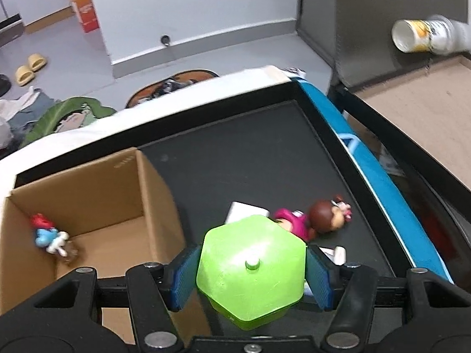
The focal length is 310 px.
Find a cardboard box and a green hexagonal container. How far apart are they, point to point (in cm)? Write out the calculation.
Cardboard box: at (80, 0), depth ≈ 145.7 cm
Green hexagonal container: at (251, 262), depth ≈ 12.8 cm
Difference across the image ≈ 153.6 cm
Depth difference = 145.7 - 12.8 = 132.9 cm
Total distance = √(difference across the image² + depth difference²) = √(153.6² + 132.9²) = 203.1 cm
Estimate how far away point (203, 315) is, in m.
0.246
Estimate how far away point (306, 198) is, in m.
0.330
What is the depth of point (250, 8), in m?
1.296
